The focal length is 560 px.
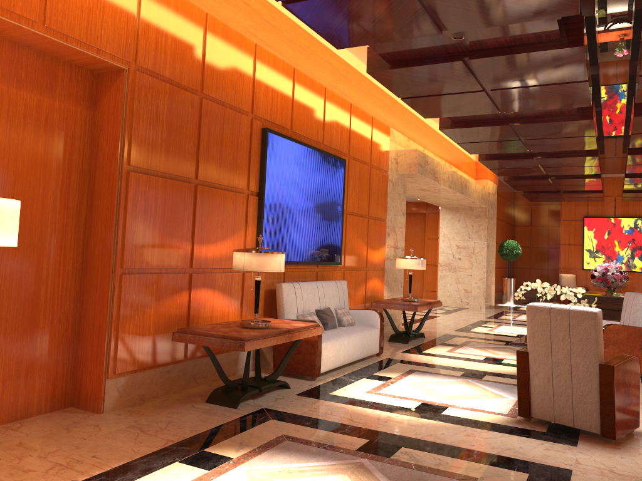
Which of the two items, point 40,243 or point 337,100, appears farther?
point 337,100

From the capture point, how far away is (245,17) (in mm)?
5682

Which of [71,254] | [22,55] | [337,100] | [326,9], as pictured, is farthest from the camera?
[337,100]

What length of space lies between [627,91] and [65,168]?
869 centimetres

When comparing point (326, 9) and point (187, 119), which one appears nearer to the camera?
point (326, 9)

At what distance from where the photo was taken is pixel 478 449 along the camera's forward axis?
3747 mm

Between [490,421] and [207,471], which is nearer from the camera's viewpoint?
[207,471]

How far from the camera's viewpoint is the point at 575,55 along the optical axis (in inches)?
210

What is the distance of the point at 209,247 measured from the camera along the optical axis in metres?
5.17

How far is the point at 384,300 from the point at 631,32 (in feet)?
15.7

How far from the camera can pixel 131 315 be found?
4345 millimetres

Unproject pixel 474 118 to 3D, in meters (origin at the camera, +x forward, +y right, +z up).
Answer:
(8.22, 2.27, 1.48)

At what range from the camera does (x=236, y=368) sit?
222 inches

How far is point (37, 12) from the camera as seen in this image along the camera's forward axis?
3608 mm

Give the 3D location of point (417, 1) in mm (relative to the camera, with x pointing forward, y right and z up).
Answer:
(4364, 756, 1704)

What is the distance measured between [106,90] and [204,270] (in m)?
1.78

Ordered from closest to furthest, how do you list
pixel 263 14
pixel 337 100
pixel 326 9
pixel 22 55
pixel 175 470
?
pixel 175 470 → pixel 22 55 → pixel 326 9 → pixel 263 14 → pixel 337 100

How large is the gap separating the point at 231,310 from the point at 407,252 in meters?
12.8

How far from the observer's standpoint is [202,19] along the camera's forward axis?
5.05m

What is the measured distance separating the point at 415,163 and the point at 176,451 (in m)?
7.10

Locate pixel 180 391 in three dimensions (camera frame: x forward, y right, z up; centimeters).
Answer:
(492, -124, -153)

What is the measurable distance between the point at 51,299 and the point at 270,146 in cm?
273

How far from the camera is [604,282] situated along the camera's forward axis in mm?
10569
